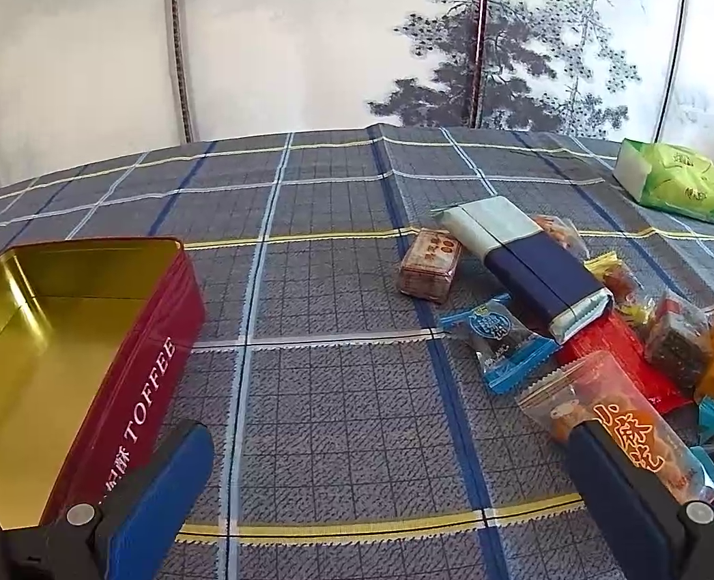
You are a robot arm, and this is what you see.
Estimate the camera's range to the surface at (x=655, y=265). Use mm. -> 287 mm.
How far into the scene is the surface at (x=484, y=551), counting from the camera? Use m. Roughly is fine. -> 0.14 m.
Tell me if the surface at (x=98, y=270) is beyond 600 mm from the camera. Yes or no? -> No.
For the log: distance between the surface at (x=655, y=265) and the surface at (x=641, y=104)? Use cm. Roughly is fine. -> 67 cm.
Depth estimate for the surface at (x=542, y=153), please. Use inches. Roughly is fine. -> 19 in.
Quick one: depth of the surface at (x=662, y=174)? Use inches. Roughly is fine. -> 14 in.
